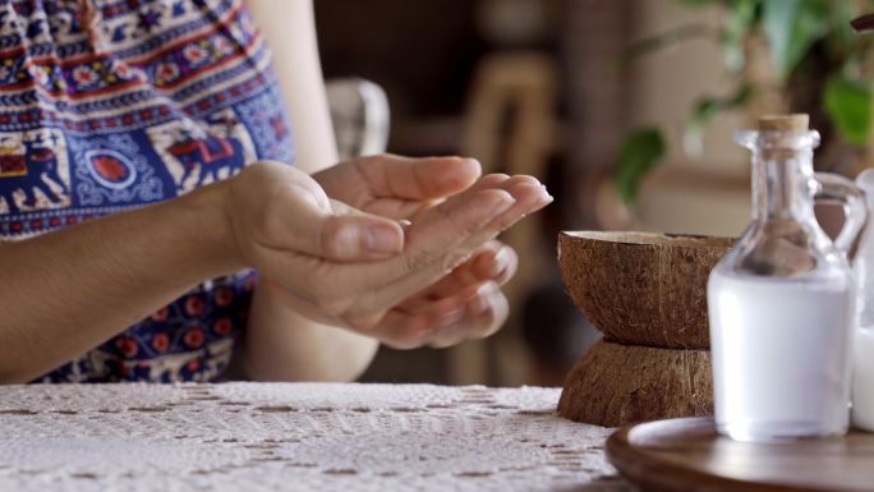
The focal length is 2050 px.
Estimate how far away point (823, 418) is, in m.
1.08
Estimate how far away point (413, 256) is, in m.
1.25
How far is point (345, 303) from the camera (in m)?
1.28
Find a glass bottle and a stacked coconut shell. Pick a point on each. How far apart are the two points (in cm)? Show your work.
Glass bottle: pixel (785, 297), depth ~ 106.6 cm
Stacked coconut shell: pixel (640, 325), depth ~ 121.3 cm
Difference across the image ~ 6.4 cm
Depth difference = 121.3 - 106.6 = 14.7 cm
Total distance = sqrt(difference across the image**2 + depth difference**2) = sqrt(6.4**2 + 14.7**2) = 16.0 cm
